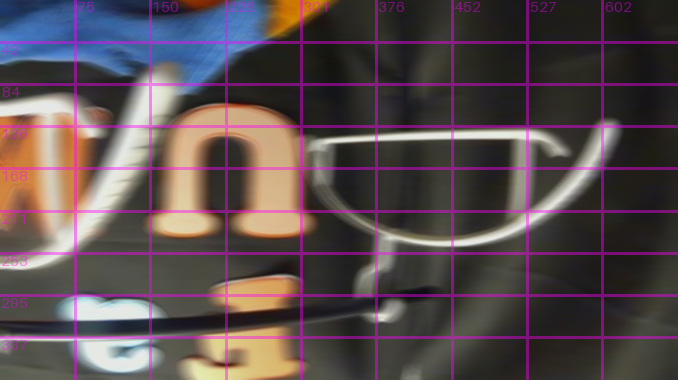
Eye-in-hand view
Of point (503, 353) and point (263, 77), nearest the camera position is point (503, 353).
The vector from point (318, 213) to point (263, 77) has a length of 0.365 m.
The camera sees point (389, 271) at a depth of 0.355 m.
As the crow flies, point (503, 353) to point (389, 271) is 0.444 m.
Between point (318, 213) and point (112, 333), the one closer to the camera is point (112, 333).
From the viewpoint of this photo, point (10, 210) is 0.592 m away.
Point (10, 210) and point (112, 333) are 0.664 m apart.
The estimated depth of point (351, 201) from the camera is 0.880 m.
